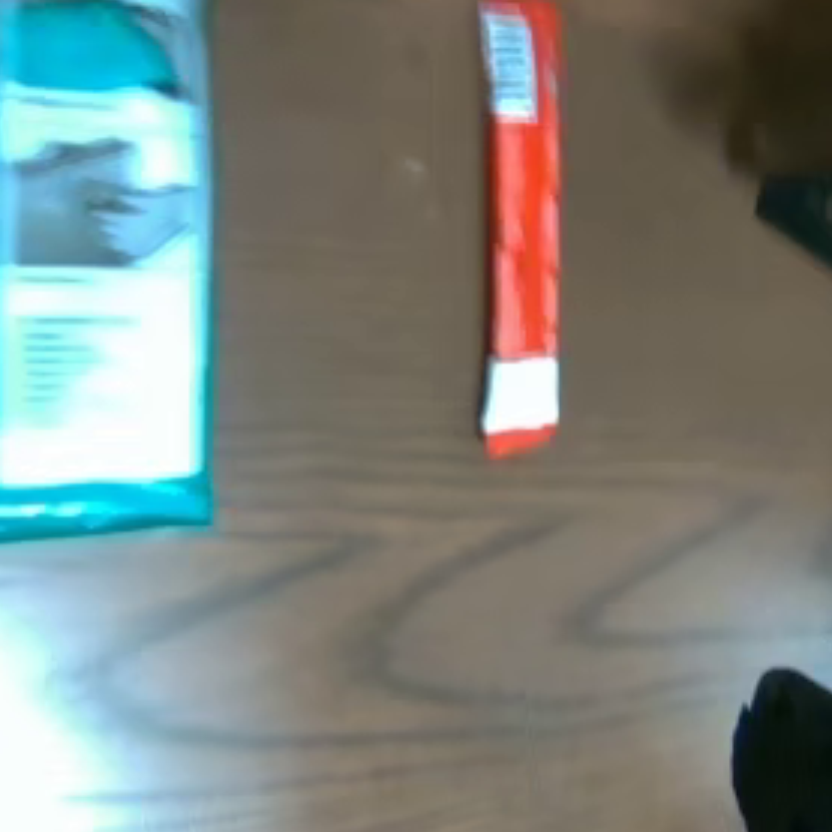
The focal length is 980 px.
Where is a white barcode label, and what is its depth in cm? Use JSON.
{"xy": [503, 28], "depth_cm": 32.9}
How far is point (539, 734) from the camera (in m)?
0.388
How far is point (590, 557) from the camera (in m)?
0.385
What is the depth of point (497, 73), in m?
0.331
